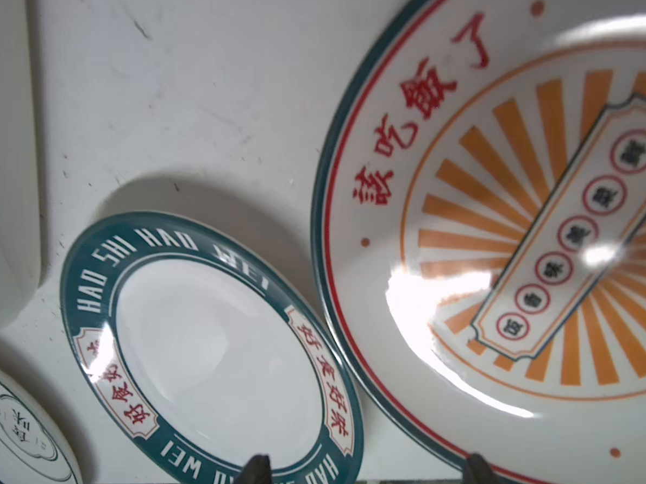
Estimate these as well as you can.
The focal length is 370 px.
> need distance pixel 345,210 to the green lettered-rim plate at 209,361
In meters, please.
Roughly 0.126 m.
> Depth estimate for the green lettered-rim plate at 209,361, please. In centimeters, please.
Roughly 20.7 cm.
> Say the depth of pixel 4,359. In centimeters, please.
Roughly 31.8 cm.
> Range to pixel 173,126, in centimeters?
Roughly 16.2 cm.
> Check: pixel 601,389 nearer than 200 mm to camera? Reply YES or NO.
YES.
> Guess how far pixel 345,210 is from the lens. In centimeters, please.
Roughly 13.1 cm.
